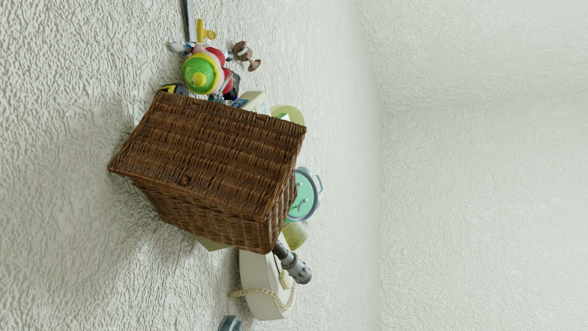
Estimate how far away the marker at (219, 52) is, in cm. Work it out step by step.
Edges: (205, 49), (233, 56)
True size parallel to the image plane ≈ 6.1 cm
Size in the image = √((233 − 205)² + (56 − 49)²) = 29 px
Focal length ≈ 550 px
Distance = focal length × true size ÷ size in the image = 550 × 6.1 ÷ 29 = 115.7 cm
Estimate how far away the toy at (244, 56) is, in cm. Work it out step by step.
Edges: (235, 43), (256, 68)
True size parallel to the image plane ≈ 7.7 cm
Size in the image = √((256 − 235)² + (68 − 43)²) = 33 px
Distance = focal length × true size ÷ size in the image = 550 × 7.7 ÷ 33 = 128.3 cm
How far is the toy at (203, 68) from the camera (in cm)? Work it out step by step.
Edges: (168, 43), (237, 94)
True size parallel to the image plane ≈ 15.8 cm
Size in the image = √((237 − 168)² + (94 − 43)²) = 86 px
Distance = focal length × true size ÷ size in the image = 550 × 15.8 ÷ 86 = 101.0 cm
